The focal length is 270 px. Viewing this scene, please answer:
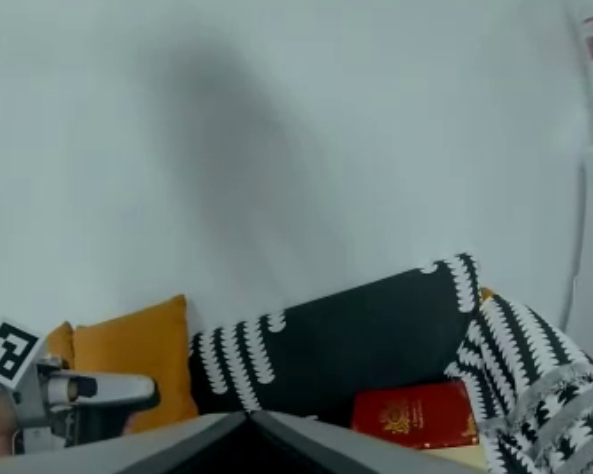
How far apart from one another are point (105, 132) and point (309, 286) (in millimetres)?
611

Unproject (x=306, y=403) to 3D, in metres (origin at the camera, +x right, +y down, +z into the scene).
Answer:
(0.037, 0.437, 0.626)

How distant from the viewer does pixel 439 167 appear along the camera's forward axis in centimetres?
59.2

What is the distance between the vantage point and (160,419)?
481mm

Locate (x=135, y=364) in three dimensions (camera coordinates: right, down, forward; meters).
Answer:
(-0.394, 0.308, 0.535)

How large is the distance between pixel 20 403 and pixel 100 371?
1.665ft

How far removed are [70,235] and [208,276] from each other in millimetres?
405

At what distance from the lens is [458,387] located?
1.803 ft

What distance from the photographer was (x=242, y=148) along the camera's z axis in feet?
1.834

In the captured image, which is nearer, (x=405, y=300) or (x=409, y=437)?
(x=409, y=437)

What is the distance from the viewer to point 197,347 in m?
0.649

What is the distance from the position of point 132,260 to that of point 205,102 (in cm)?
41.8

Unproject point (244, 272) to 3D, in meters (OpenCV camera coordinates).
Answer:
(-0.126, 0.085, 0.636)

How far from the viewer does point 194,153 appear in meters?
0.553

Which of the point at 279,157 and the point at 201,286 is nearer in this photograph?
the point at 279,157

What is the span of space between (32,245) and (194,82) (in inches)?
25.51

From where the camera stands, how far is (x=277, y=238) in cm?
61.7

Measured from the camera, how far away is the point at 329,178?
1.931 ft

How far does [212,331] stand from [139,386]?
1.530 ft

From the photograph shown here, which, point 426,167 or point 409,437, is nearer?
point 409,437

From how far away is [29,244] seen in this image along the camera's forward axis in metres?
0.563
